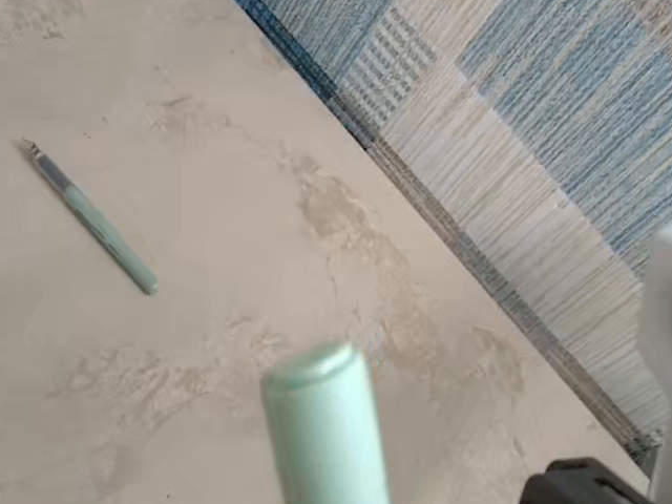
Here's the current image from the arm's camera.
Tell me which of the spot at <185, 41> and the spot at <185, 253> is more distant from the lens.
the spot at <185, 41>
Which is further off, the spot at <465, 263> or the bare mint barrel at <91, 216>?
the spot at <465, 263>
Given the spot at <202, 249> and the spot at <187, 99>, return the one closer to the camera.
the spot at <202, 249>
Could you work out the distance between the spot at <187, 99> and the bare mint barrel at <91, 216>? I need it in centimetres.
approximately 18 centimeters
